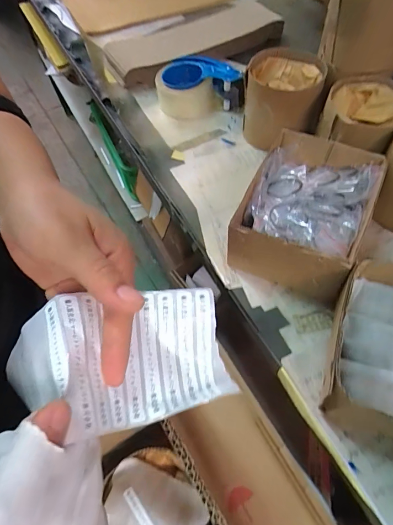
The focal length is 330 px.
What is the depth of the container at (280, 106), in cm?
57.0
